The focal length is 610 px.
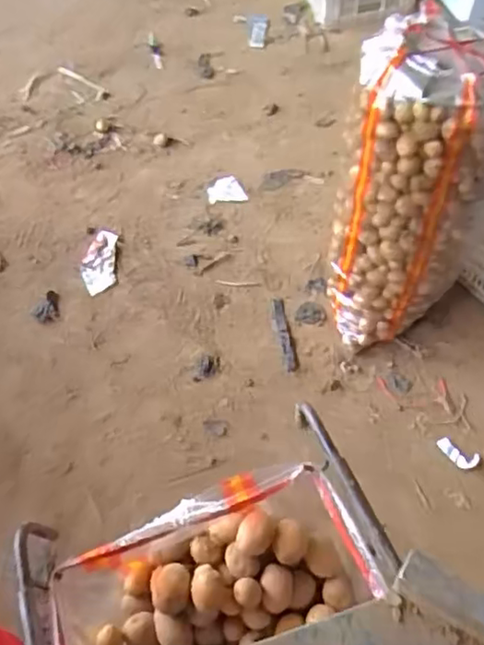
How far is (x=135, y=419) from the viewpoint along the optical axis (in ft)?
4.647

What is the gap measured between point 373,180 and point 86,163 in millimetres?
1208

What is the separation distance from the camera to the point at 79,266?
1732 millimetres

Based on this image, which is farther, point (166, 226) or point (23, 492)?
point (166, 226)

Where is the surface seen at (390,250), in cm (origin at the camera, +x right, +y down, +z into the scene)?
(29.9, -14.6, 122.7)

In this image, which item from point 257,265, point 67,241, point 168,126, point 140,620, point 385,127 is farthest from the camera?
point 168,126

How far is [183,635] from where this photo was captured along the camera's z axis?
0.703 metres

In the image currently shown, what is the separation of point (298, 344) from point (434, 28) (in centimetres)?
76.1

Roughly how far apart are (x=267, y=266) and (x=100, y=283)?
463mm

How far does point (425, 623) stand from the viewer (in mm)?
482

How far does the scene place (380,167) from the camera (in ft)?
3.518

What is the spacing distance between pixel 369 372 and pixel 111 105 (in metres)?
1.306

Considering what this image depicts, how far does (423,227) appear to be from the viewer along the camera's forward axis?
113.4 centimetres

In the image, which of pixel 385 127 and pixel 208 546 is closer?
pixel 208 546

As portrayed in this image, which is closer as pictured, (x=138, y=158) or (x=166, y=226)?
(x=166, y=226)

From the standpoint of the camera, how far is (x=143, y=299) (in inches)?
64.18

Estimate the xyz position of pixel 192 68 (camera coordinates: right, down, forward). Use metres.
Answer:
(-0.173, -0.881, 2.093)

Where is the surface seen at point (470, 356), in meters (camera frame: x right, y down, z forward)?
(0.547, 0.080, 1.458)

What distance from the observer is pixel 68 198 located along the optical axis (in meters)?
1.919

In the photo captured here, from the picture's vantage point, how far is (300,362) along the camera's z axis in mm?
1482

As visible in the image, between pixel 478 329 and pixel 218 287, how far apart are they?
2.168ft

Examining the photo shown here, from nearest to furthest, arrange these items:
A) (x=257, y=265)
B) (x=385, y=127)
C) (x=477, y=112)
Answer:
(x=477, y=112), (x=385, y=127), (x=257, y=265)

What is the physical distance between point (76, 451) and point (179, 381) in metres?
0.283
